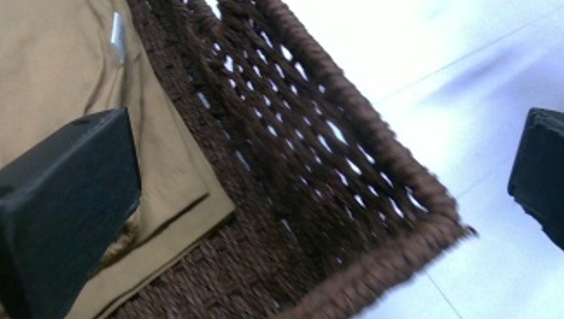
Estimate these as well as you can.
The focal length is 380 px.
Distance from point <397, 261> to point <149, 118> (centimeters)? 18.1cm
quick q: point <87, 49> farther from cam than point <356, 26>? No
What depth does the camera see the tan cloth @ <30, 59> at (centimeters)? 23.4cm
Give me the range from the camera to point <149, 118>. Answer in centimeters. 23.2cm
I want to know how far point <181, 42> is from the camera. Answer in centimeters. 26.4cm
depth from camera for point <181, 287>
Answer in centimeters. 19.7cm
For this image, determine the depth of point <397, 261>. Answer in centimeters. 10.0cm
